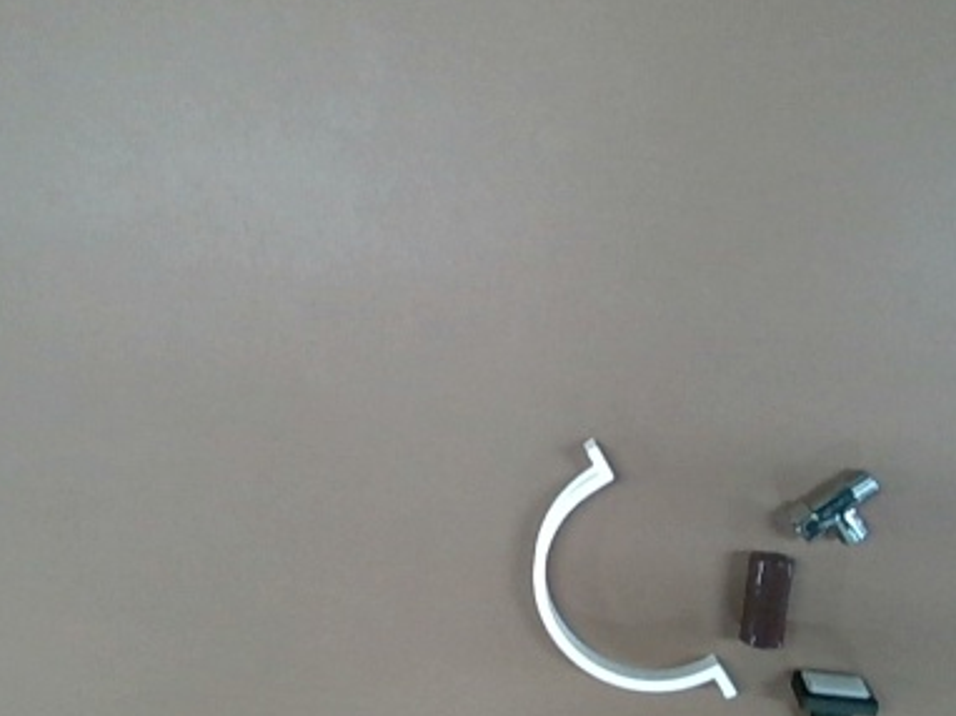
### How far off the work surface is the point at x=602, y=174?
about 0.0 centimeters

